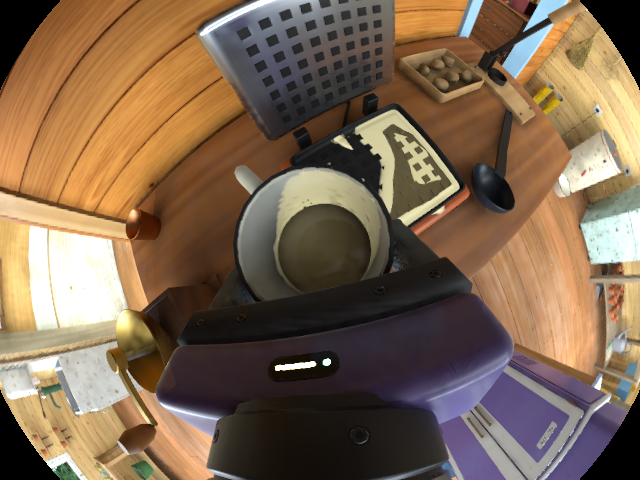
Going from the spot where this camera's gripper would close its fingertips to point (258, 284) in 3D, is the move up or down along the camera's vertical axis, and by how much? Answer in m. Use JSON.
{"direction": "down", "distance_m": 0.032}

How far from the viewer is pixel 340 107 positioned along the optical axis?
0.337 meters

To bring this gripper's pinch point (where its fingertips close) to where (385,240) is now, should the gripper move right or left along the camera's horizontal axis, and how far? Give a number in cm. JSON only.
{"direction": "right", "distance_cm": 3.6}

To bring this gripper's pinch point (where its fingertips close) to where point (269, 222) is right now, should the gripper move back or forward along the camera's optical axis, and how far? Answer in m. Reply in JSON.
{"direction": "back", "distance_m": 0.027}

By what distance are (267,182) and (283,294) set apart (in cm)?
7.7

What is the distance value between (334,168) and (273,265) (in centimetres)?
9.5

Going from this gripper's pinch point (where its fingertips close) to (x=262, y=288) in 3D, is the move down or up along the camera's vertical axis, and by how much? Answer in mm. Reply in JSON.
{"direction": "down", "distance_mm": 35}

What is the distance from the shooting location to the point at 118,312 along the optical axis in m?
1.141

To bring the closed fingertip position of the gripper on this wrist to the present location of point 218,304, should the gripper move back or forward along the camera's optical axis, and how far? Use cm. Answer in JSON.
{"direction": "back", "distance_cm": 8.4}

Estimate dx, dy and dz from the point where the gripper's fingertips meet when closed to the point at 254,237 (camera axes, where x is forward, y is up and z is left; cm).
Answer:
(-4.5, -0.3, 4.4)

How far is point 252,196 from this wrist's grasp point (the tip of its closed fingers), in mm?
79

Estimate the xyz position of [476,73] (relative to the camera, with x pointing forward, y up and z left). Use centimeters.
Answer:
(28.2, 37.8, -35.6)

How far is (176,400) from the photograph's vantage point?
40 mm

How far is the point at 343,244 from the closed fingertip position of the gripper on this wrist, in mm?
23

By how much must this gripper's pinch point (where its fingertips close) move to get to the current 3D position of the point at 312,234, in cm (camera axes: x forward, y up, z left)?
(0.2, 0.0, 0.6)

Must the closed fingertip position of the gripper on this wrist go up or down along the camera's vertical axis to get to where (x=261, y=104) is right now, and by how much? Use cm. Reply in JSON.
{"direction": "up", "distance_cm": 13.9}

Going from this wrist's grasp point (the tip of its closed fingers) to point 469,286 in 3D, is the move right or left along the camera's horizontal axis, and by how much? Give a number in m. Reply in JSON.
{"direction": "right", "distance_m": 0.048}

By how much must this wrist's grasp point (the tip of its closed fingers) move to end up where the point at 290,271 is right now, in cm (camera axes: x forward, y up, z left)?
(0.1, -3.3, 2.6)

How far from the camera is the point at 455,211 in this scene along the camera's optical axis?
0.292 metres

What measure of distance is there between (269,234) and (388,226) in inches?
3.77
